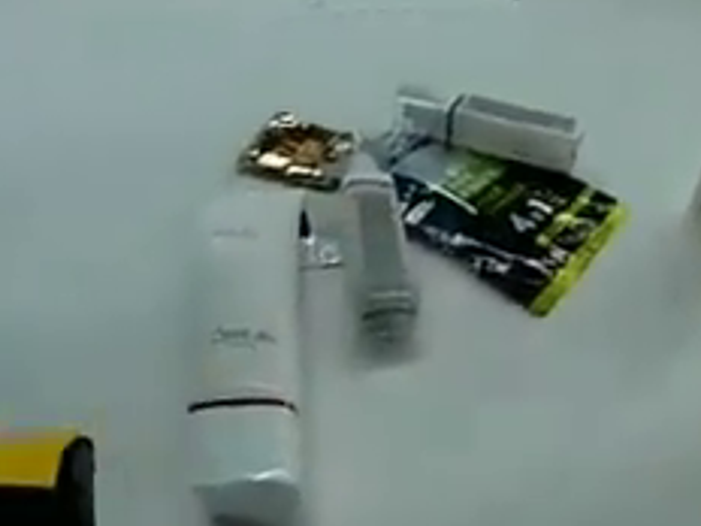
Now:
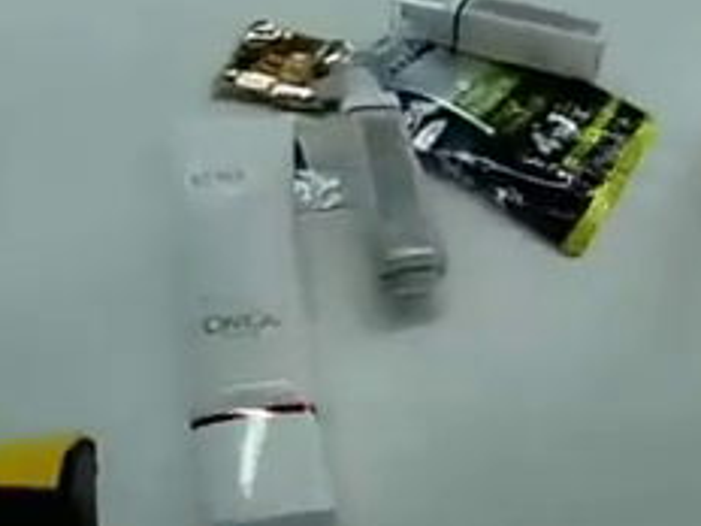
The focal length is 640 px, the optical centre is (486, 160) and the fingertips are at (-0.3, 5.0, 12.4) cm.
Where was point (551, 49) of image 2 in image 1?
[532, 144]
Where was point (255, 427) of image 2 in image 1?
[244, 416]
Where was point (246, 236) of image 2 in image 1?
[255, 283]
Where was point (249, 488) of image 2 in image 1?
[233, 463]
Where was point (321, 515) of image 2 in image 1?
[298, 490]
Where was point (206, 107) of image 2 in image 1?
[231, 180]
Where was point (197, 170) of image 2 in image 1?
[218, 227]
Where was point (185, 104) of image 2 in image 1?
[212, 177]
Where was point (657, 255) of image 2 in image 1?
[622, 317]
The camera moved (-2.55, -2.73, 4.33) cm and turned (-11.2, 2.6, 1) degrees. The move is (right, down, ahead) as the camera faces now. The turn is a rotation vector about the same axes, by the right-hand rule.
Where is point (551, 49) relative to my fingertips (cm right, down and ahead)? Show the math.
In image 1: (532, 144)
Lens distortion: small
Corrected for the turn = (532, 144) rotated by (11.2, -2.6, -1) degrees = (502, 16)
Disparity in x = 502 - 551 = -49 px
Pixels from centre = 502 - 486 = 16 px
Depth = (focal length * move right - pixels from centre * move ahead) / disparity = (640 * (-2.55) - 16 * 4.33) / (-49) = (-1632 - 69.28) / (-49) = -1701.28 / (-49) = 34.7 cm
Right of the camera = (x - centre x) * depth / focal length = (551 - 486) * 34.7 / 640 = 3.5 cm
Down from the camera = (y - centre y) * depth / focal length = (49 - 160) * 34.7 / 640 = -6.0 cm
Offset = (right, down, depth) - fingertips = (3.5, -6.0, 34.7) - (-0.3, 5.0, 12.4) = (3.8, -11.0, 22.3) cm
If I closed now, would that point be between the fingertips? no
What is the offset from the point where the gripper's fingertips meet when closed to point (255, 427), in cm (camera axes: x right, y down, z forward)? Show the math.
In image 1: (244, 416)
Lens distortion: noticeable, but triangulation still works here
Corrected for the turn = (244, 416) rotated by (11.2, -2.6, -1) degrees = (228, 287)
Disparity in y = 287 - 427 = -140 px
Pixels from centre = 287 - 160 = 127 px
Depth = (focal length * move down - pixels from centre * move ahead) / disparity = (640 * (-2.73) - 127 * 4.33) / (-140) = (-1747.2 - 549.91) / (-140) = -2297.11 / (-140) = 16.4 cm
Right of the camera ≈ -6.7 cm
Down from the camera ≈ 7.7 cm
Offset = (right, down, depth) - fingertips = (-6.7, 7.7, 16.4) - (-0.3, 5.0, 12.4) = (-6.4, 2.7, 4.0) cm
If I closed now, would that point be between the fingertips? no
